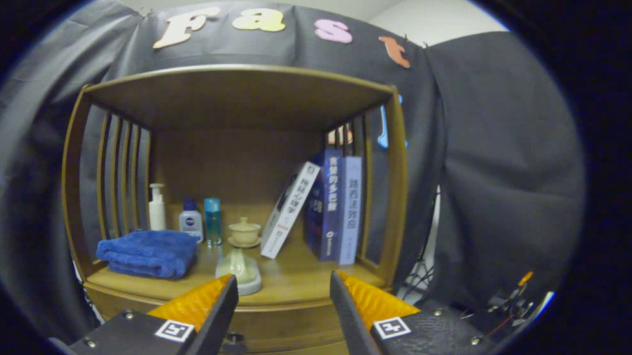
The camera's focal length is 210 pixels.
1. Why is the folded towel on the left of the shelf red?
It's actually blue, not red.
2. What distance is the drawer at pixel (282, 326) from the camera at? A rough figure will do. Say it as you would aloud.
Twenty-three centimetres.
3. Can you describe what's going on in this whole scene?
An open gripper with orange fingers faces a wooden shelf unit set against black fabric. The shelf holds a folded cloth, a few toiletry bottles, a small lidded cup and some books, one of them leaning. Colorful letters, including F, a, s and t, hang on the fabric above.
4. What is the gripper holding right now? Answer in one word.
Nothing
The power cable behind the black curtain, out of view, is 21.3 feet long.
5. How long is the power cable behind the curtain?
21.3 feet
